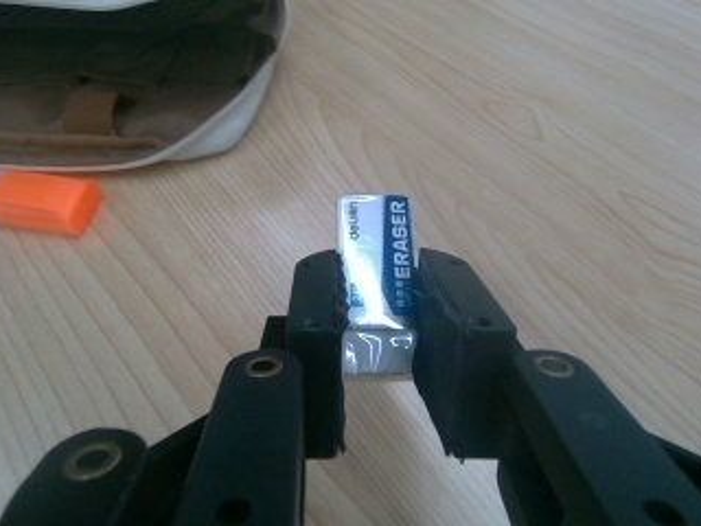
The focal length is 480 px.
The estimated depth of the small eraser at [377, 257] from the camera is 0.097 metres.
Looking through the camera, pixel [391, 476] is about 0.142 metres away.
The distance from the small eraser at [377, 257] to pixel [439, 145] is 0.119 metres.
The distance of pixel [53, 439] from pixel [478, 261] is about 0.157 metres.
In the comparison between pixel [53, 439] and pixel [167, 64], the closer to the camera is pixel [53, 439].
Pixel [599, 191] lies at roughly 0.185 metres from the camera.
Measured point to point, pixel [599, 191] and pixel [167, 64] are 0.197 metres apart.
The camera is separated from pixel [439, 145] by 0.201 metres.
